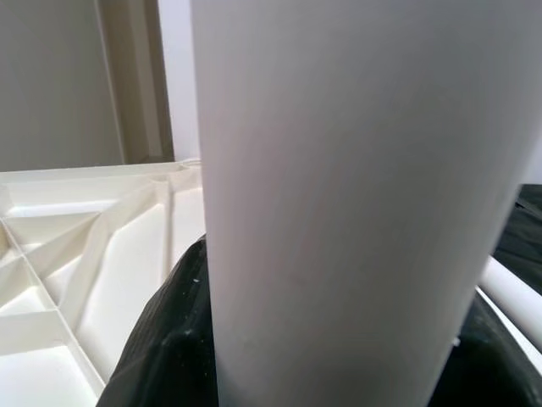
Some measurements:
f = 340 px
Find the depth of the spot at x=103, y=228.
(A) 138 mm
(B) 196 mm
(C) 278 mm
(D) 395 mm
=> (D)
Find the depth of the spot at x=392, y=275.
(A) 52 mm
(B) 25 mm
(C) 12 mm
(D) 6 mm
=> (A)
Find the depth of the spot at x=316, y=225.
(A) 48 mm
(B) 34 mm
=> (A)
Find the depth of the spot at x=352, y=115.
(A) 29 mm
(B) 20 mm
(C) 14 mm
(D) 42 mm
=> (D)
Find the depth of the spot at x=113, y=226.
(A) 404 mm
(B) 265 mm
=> (A)
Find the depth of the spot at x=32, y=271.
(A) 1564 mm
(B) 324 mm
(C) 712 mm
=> (B)
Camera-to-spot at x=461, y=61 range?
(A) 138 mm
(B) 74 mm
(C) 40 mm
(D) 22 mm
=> (C)
